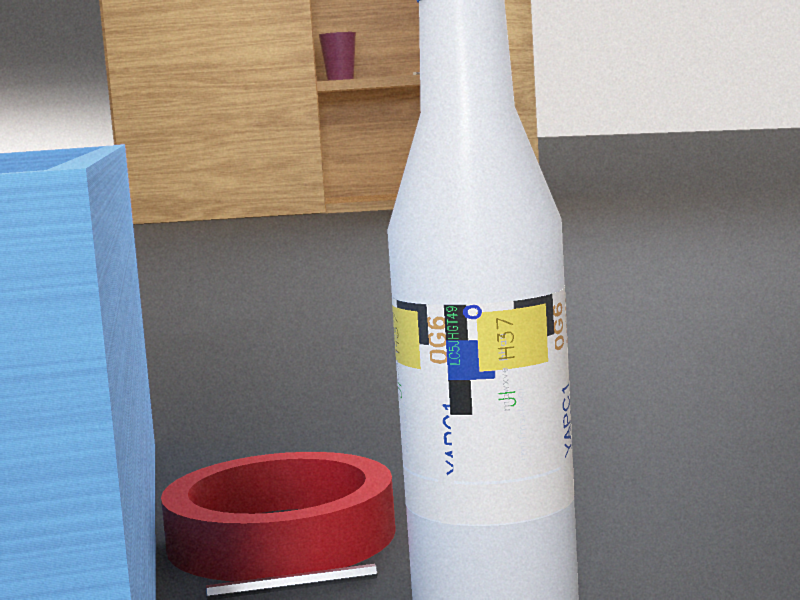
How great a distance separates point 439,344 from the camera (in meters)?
0.401

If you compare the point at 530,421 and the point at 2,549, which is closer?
the point at 2,549

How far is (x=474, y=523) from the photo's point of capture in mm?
407

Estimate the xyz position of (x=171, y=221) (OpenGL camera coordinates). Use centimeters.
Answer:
(-42.5, 14.6, -226.7)

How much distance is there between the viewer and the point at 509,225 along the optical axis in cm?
39.3

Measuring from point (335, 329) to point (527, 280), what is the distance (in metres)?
0.639

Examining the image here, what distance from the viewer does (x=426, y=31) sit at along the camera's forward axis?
40.3 centimetres

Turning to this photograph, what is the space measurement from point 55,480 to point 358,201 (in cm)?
198.4

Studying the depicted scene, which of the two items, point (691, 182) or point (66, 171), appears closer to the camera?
point (66, 171)

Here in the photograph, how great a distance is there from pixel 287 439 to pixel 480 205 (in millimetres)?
326

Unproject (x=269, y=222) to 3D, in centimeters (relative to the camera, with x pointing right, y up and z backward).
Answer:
(-22.9, 13.6, -213.9)

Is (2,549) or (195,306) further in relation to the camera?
(195,306)

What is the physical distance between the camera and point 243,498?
557 mm

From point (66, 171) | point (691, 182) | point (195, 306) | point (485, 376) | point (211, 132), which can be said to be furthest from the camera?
point (691, 182)

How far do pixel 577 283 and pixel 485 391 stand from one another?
2.658 feet

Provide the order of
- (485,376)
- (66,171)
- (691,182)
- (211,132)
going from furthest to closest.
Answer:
(691,182), (211,132), (485,376), (66,171)

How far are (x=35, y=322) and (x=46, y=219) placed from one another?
0.079 feet

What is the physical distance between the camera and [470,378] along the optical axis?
0.399 m

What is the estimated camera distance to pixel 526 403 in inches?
15.85

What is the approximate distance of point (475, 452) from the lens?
1.322ft

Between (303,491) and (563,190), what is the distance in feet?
6.337

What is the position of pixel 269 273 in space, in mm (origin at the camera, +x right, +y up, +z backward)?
(-153, 31, -1432)

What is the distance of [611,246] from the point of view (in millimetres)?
1472
